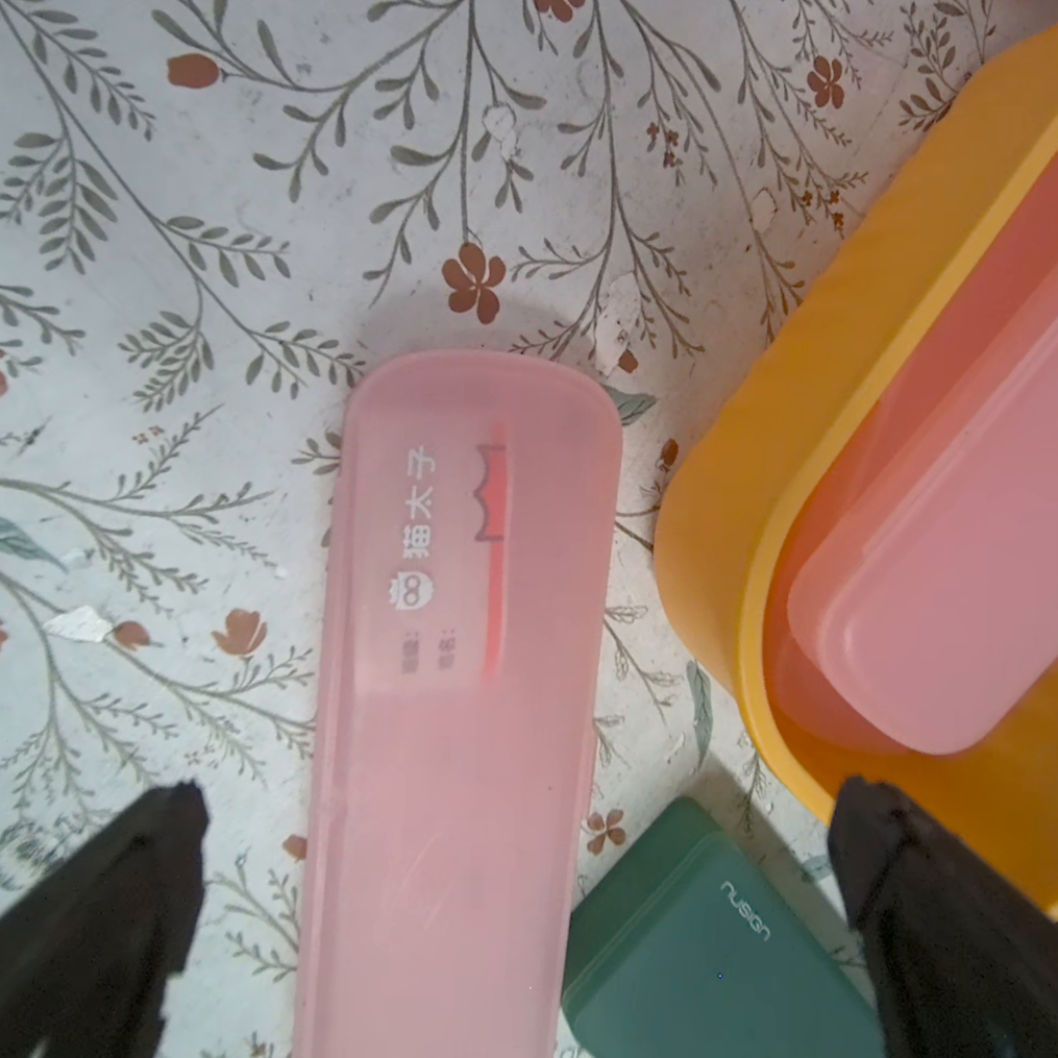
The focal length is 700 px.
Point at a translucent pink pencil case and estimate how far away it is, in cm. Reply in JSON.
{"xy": [473, 526], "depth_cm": 17.5}
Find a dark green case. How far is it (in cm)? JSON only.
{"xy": [703, 974], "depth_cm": 20.4}
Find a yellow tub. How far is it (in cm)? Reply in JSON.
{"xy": [1050, 795], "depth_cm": 20.5}
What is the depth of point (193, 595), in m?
0.173
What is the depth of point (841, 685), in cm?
18.4
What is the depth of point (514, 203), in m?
0.186
